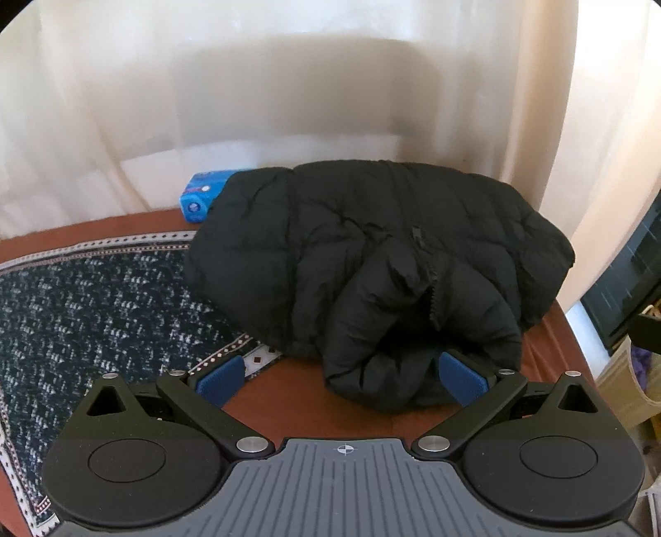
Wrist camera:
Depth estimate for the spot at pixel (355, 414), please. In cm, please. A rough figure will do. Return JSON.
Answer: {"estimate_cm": 31}
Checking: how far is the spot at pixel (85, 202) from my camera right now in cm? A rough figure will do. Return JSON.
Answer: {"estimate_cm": 55}
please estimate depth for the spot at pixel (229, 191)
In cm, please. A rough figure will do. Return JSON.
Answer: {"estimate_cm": 40}
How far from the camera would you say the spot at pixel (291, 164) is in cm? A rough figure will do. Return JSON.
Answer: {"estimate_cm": 57}
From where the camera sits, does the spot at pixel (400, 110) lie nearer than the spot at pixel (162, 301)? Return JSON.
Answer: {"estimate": false}
